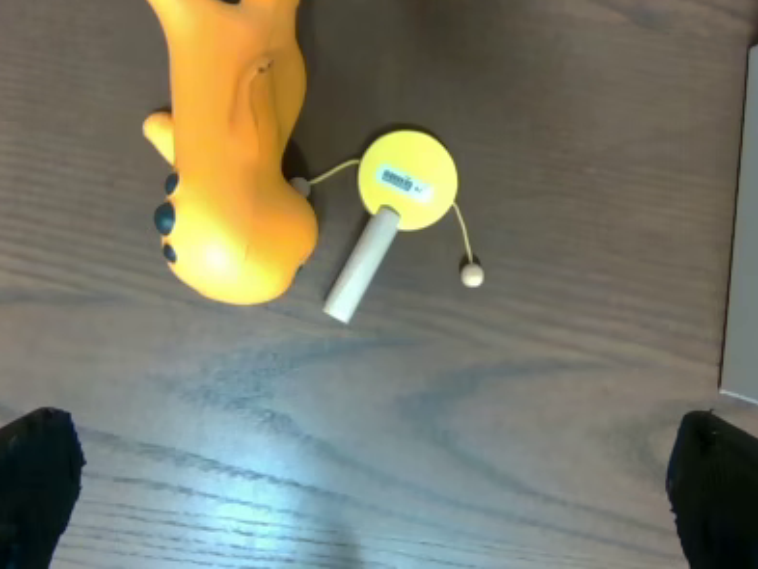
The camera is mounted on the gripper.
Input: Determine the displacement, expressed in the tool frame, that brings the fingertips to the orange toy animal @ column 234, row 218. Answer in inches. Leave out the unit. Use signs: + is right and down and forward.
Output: [-2.1, 1.5, 6.1]
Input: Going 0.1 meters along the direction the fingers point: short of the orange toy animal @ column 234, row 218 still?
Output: yes
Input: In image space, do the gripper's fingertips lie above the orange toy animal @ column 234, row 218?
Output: no
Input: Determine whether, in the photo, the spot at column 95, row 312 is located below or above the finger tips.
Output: above
